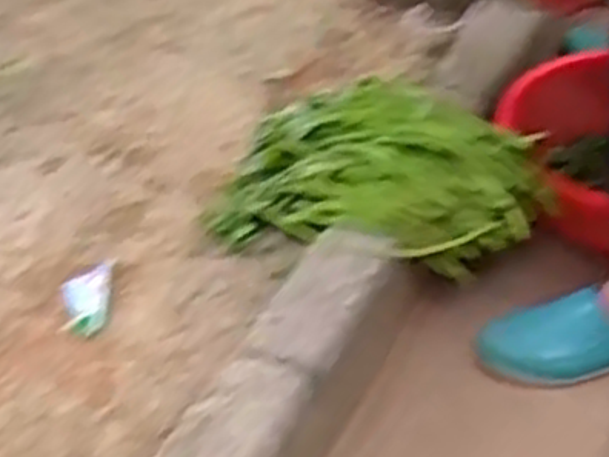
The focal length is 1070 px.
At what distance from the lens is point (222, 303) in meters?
1.222

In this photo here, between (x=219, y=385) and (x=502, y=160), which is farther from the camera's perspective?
(x=502, y=160)

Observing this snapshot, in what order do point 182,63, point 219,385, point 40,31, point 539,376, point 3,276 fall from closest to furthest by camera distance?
point 219,385 → point 539,376 → point 3,276 → point 182,63 → point 40,31

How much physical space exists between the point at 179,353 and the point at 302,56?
0.686 m

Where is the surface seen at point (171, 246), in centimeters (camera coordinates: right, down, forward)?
(-16.3, 2.2, 133.8)

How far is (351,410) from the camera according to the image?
112.3 cm

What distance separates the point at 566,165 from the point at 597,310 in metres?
0.318

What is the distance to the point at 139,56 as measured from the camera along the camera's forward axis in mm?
1632

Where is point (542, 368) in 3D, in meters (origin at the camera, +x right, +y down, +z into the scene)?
(0.260, 0.154, 1.168)

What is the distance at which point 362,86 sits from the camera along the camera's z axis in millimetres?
1281

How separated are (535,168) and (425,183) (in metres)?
0.135

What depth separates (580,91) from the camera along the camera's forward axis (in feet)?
4.932

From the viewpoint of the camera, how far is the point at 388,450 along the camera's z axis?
3.658 ft

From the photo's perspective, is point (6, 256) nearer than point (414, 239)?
No

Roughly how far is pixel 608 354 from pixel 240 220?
1.489 feet

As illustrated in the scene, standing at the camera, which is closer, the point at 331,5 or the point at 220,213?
the point at 220,213

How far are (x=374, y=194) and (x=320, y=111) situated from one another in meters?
0.154

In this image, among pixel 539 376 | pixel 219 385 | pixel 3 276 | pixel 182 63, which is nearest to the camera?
pixel 219 385

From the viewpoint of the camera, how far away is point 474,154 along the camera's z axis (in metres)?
1.200

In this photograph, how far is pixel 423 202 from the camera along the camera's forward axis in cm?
118.2

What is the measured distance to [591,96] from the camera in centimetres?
149.6

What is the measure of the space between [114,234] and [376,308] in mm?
378

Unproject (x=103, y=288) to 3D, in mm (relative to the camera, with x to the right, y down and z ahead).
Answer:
(-227, 68, 1244)
